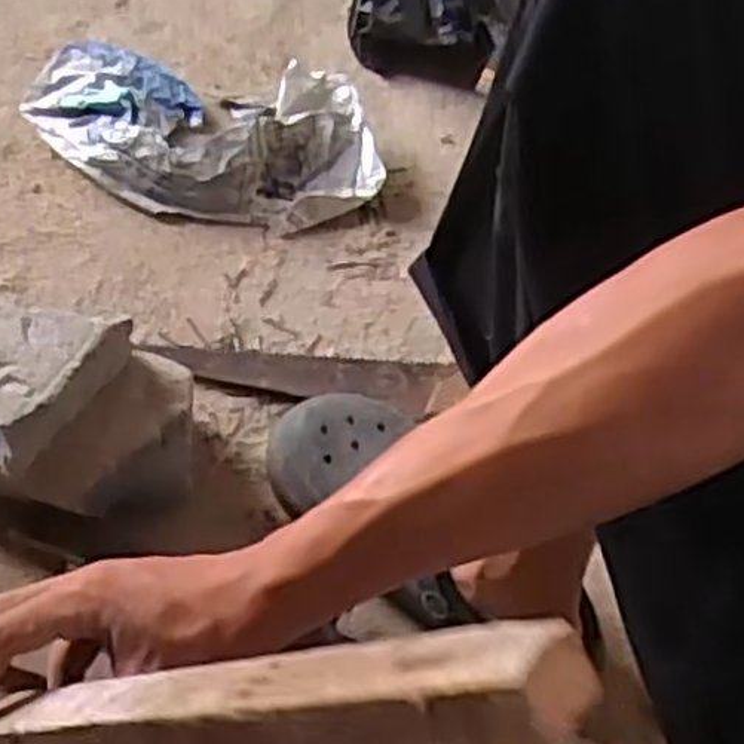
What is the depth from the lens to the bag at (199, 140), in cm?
101.3
